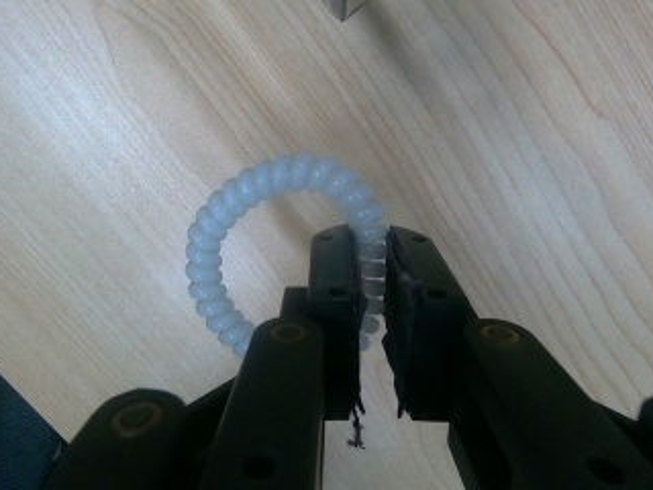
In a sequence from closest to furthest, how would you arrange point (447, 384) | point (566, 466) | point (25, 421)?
point (566, 466) < point (447, 384) < point (25, 421)

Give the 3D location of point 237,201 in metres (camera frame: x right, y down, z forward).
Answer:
(-0.019, -0.010, 0.097)

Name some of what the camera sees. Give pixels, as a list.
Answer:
- pale translucent spiral hair tie [243, 219]

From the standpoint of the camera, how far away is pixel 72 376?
0.180 meters

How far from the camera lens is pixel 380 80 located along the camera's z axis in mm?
168

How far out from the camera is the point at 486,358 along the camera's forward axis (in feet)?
0.215

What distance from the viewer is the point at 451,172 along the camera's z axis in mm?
176

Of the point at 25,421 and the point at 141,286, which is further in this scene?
the point at 25,421

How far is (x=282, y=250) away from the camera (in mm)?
177

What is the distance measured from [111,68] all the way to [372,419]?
0.575 feet

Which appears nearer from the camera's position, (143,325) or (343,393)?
(343,393)

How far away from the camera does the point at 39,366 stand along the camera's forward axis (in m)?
0.179

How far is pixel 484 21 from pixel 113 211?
0.522 ft

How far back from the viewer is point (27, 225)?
0.558 feet

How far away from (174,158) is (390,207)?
0.086 meters

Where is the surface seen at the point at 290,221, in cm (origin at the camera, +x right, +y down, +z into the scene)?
(-1.4, -0.9, 17.6)

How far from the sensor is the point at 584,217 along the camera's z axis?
182 mm

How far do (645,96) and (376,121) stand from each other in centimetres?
10.8
